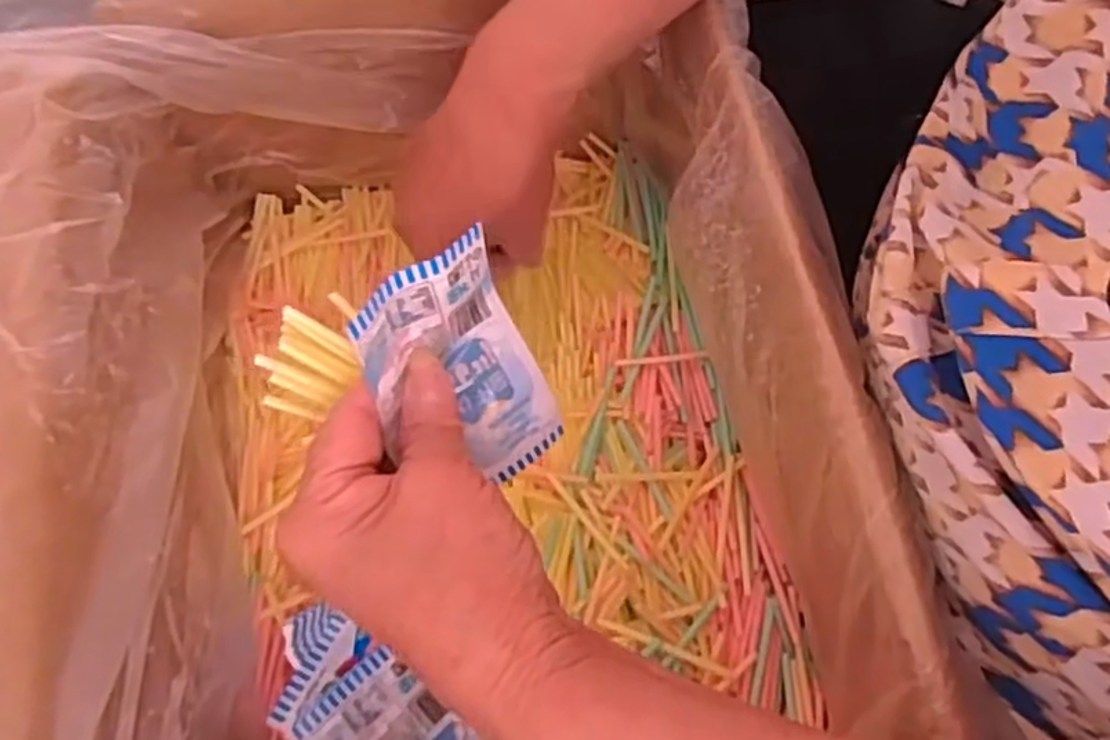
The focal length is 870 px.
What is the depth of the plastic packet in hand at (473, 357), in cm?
32.2
